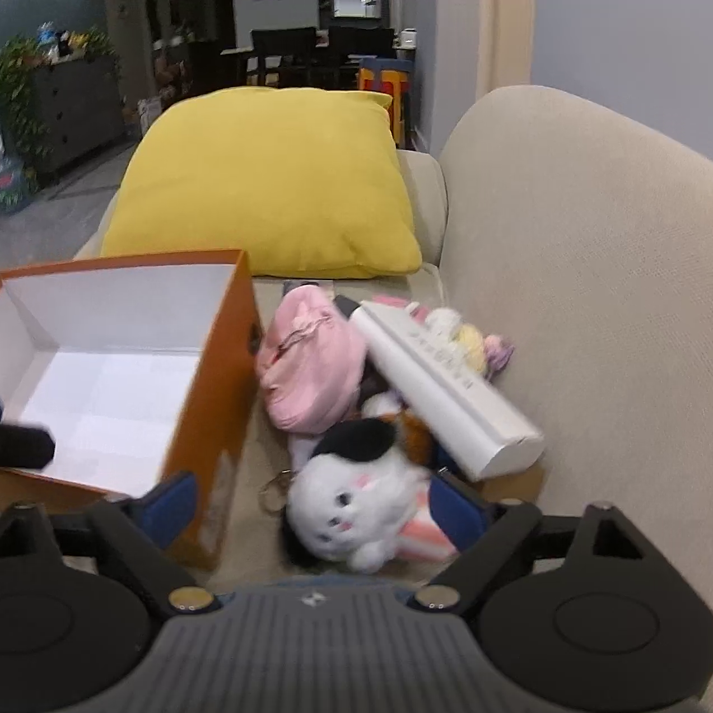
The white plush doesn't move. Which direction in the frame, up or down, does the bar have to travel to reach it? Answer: Down
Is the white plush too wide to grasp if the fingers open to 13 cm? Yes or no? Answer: No
